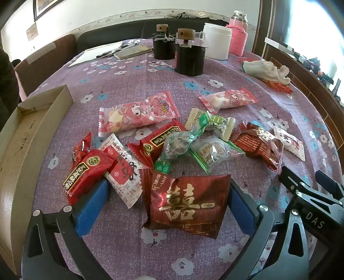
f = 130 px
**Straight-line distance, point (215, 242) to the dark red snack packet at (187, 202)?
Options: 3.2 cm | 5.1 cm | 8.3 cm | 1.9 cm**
5.1 cm

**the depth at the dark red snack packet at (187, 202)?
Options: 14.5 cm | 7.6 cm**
7.6 cm

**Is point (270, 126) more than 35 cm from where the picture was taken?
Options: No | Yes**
No

